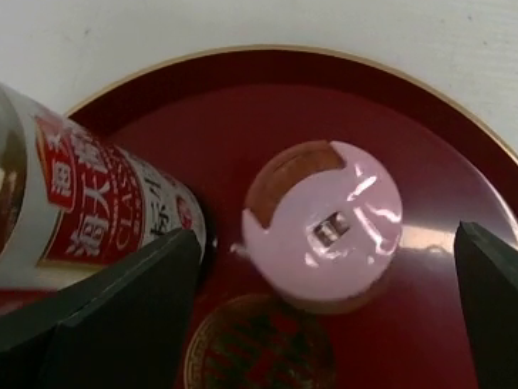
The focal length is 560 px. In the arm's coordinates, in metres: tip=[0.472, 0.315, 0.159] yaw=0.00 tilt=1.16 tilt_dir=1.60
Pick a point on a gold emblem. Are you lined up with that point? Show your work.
Gold emblem: pixel (261, 364)
Where the gripper would land, going straight down: (329, 245)
Error right in the picture ≈ -0.043 m
Error up in the picture ≈ -0.037 m
Picture right, in the arm's axes = (cos(yaw), sin(yaw)) = (cos(0.00), sin(0.00)) = (1.000, 0.000)
Picture up, in the arm's axes = (-sin(yaw), cos(yaw)) = (0.000, 1.000)
Move = error right × picture right + error up × picture up = -0.043 × (1.000, 0.000) + (-0.037) × (0.000, 1.000) = (-0.043, -0.037) m
Goal = tip + move = (0.472, 0.315) + (-0.043, -0.037) = (0.429, 0.278) m
Distance to move = √((-0.043)² + (-0.037)²) = 0.057 m
Lined up (within 0.02 m)? 0.057 ≥ 0.02, so no
